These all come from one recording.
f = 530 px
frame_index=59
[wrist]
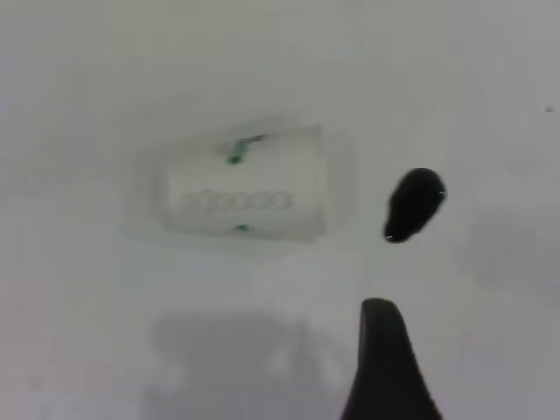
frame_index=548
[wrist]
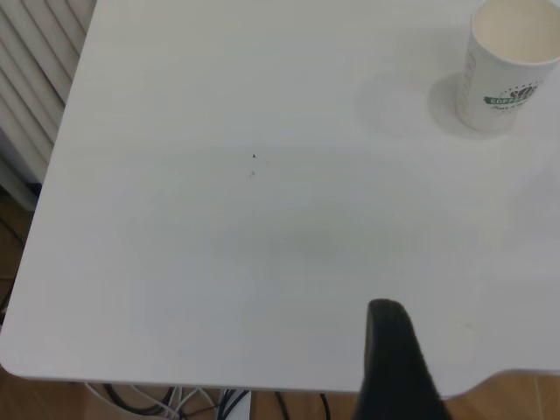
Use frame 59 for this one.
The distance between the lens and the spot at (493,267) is 45.1 cm.
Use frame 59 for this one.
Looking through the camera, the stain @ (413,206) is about 46.0 cm away.
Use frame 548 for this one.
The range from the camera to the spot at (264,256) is 49.7 cm.
